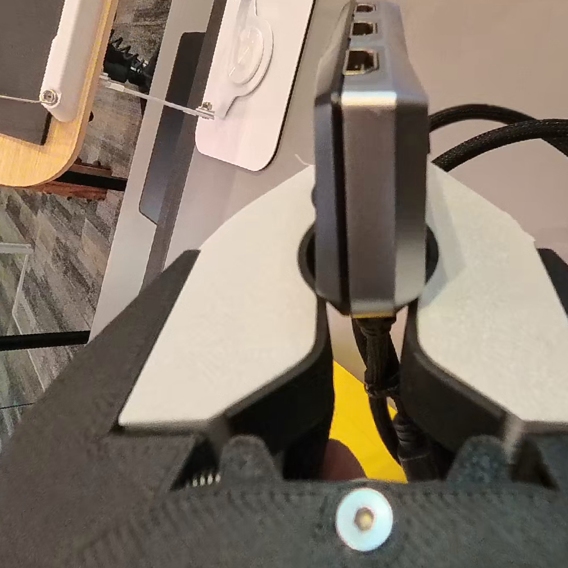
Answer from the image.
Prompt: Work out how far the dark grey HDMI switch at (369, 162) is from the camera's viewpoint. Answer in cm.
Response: 6.3 cm

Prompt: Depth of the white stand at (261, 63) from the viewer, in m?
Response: 0.440 m

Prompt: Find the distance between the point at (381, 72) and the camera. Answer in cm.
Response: 6.5 cm

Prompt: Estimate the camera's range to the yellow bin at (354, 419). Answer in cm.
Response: 32.2 cm

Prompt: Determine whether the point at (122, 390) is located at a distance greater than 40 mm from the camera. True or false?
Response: true

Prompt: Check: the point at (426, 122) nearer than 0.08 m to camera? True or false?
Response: true

